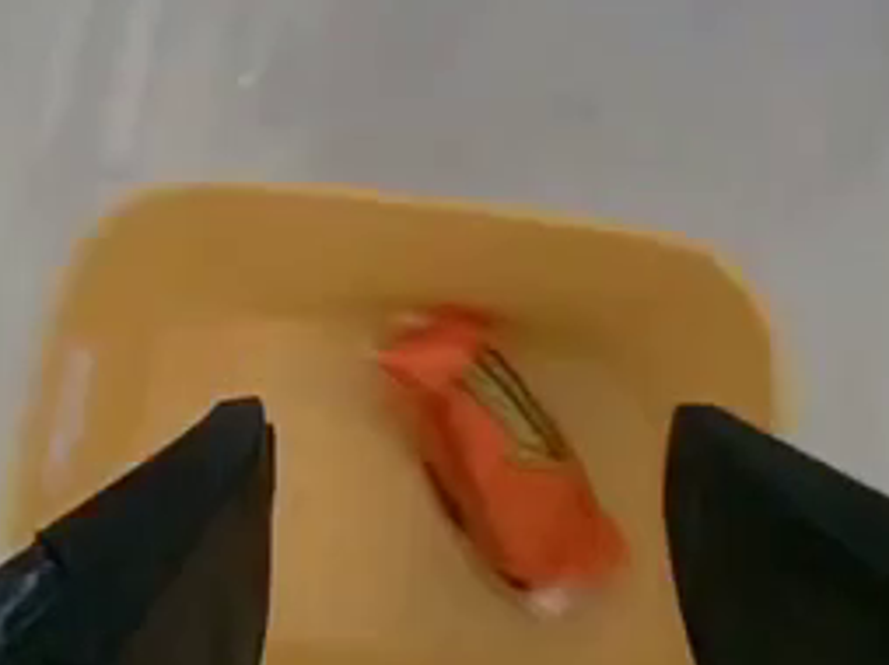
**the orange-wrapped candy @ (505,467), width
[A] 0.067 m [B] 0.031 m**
[B] 0.031 m

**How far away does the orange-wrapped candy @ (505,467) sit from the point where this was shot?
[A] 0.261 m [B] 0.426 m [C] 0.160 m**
[A] 0.261 m

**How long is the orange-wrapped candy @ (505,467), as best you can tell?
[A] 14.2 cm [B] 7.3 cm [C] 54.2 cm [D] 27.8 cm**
[B] 7.3 cm

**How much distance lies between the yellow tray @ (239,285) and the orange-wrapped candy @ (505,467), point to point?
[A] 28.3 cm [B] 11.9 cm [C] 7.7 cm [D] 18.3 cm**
[C] 7.7 cm

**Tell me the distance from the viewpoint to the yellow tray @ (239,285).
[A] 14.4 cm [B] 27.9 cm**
[B] 27.9 cm

